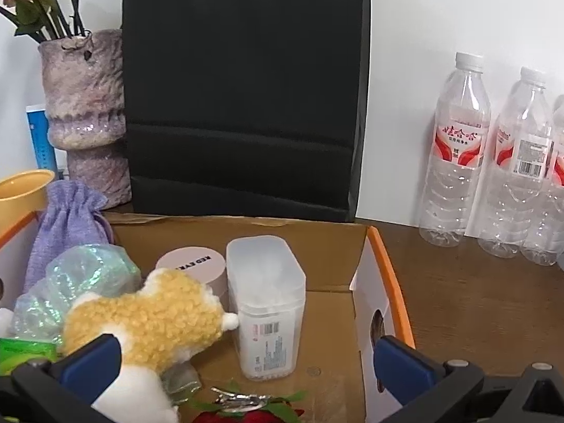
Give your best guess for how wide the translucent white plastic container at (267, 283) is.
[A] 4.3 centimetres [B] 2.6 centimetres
A

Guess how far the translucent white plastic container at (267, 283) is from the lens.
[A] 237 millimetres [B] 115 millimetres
A

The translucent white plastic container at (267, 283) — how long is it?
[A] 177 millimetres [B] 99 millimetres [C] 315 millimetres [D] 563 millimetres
B

